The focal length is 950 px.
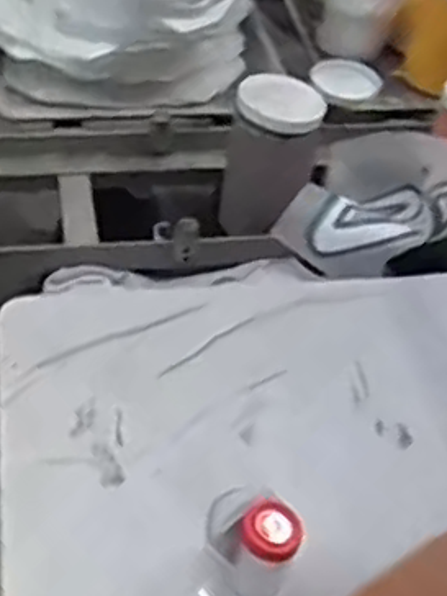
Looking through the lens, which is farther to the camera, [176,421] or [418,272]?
[418,272]

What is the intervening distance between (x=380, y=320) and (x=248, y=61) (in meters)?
0.48

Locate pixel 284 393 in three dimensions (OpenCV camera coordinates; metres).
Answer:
(0.055, 0.087, 0.922)

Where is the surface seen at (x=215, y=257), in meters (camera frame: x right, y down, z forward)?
(-0.009, -0.045, 1.049)

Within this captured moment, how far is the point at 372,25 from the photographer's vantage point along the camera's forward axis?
131.6 centimetres

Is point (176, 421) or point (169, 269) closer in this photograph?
point (176, 421)

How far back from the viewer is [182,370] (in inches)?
37.10

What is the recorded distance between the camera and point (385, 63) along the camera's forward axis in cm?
133.4

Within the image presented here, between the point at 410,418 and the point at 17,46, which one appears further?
the point at 17,46

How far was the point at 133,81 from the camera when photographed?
1.25 meters

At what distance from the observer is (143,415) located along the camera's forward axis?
89.8cm

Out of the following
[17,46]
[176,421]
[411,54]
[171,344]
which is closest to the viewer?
[176,421]

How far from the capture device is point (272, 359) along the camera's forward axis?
946 mm

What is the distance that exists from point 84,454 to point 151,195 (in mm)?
430

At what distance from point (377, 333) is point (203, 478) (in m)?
0.25

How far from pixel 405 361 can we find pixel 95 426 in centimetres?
31.8

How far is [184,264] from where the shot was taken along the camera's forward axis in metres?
1.04

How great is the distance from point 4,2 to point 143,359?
1.643 feet

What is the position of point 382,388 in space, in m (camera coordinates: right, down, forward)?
(0.150, 0.084, 0.951)

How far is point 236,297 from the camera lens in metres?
1.05

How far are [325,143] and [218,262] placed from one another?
0.27 metres

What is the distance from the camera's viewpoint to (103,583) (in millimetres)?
779

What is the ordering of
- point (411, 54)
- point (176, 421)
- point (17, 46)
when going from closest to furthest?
1. point (176, 421)
2. point (17, 46)
3. point (411, 54)
